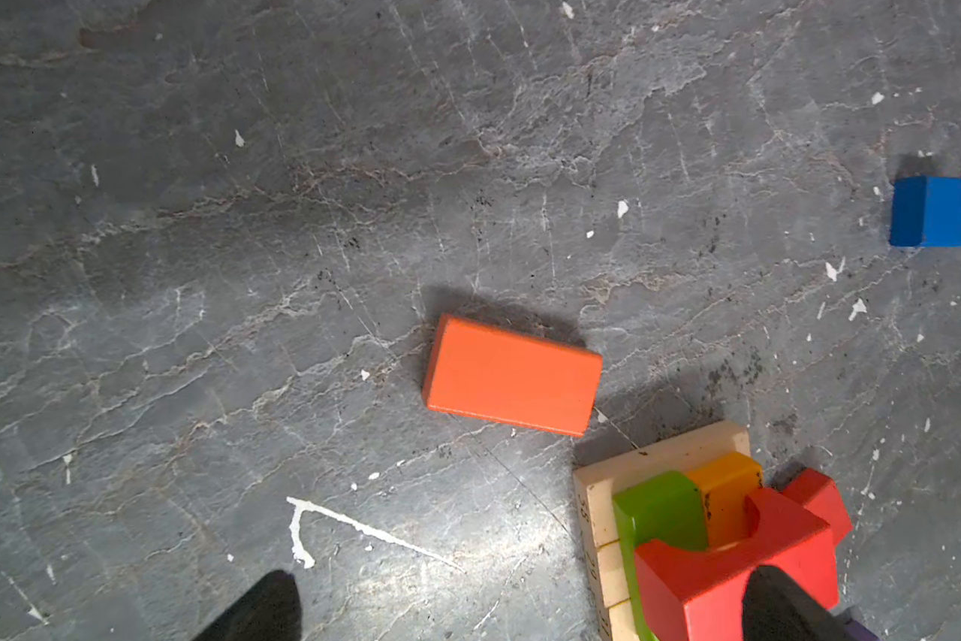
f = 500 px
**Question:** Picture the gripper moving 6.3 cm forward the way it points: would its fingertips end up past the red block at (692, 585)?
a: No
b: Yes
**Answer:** b

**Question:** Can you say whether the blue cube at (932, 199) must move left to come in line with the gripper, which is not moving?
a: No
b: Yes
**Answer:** b

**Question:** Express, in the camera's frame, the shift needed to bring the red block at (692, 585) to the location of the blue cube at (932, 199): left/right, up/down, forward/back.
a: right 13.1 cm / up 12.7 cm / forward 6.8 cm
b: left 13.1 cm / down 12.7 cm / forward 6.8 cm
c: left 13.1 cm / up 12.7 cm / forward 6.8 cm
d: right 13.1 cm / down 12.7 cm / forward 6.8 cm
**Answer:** a

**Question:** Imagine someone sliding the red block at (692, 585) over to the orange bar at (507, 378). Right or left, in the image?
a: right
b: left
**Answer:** b

